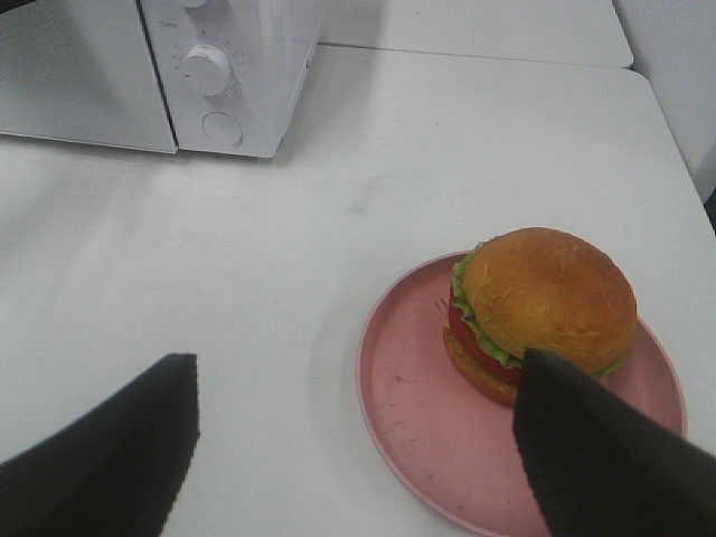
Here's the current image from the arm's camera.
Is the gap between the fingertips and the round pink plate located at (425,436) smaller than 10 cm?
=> No.
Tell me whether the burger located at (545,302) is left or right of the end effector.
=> right
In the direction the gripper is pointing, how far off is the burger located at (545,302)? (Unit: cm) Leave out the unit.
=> 18.7
